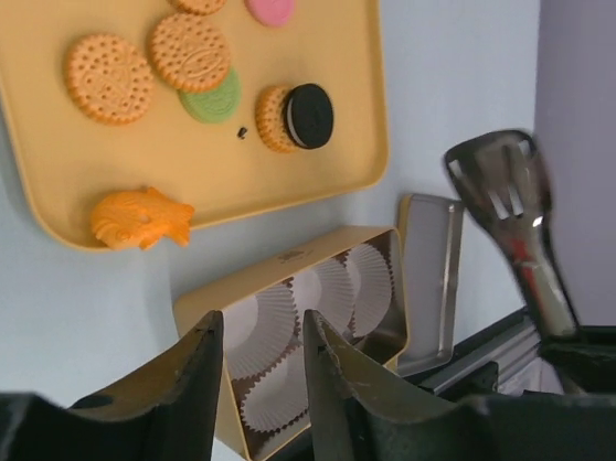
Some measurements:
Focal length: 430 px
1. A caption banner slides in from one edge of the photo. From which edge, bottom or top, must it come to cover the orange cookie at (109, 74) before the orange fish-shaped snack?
top
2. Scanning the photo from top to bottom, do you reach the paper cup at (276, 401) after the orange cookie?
yes
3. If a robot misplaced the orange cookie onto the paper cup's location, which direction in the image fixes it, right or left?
left
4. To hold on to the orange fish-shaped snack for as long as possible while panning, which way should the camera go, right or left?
left
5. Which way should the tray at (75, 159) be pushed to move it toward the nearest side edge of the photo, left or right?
left
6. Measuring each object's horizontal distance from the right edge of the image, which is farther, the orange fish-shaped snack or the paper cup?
the orange fish-shaped snack
